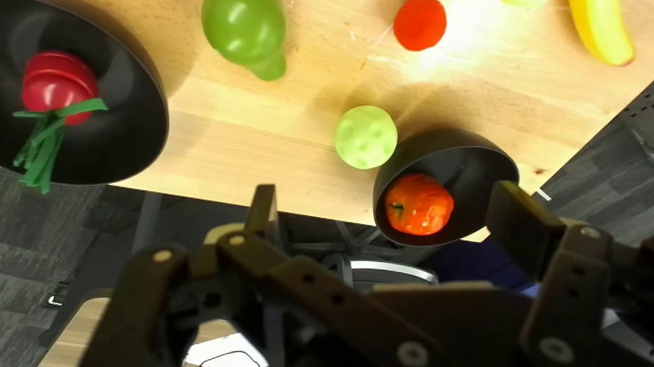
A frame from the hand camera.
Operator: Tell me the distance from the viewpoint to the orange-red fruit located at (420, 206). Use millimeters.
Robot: 449 millimeters
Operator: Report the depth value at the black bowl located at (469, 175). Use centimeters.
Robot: 49.9 centimeters
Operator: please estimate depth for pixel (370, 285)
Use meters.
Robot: 1.478 meters
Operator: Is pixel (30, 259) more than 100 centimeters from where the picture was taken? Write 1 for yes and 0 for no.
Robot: 1
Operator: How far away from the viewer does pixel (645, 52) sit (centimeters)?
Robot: 42.0 centimeters
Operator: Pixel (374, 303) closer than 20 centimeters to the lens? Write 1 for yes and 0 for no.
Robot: 1
